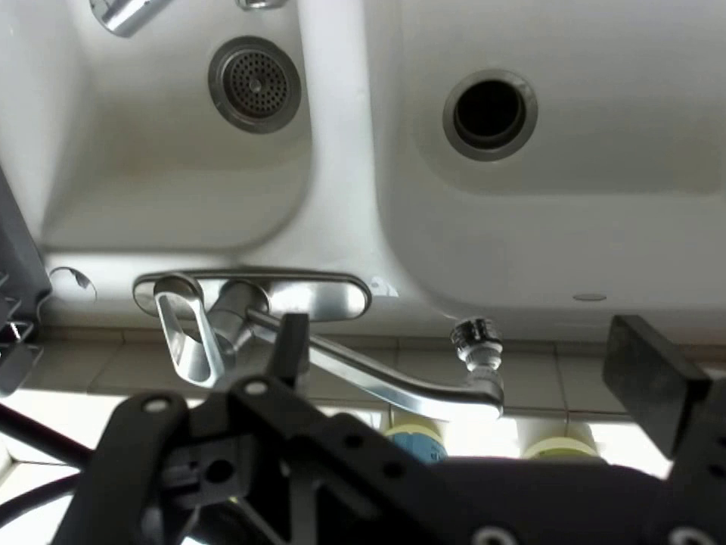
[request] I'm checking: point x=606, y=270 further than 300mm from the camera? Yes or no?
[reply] yes
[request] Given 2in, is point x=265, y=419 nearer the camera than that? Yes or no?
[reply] no
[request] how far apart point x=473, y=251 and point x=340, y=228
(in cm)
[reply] 28.2cm
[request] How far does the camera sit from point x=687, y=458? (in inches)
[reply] 3.5in
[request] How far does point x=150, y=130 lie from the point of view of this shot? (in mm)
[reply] 692mm
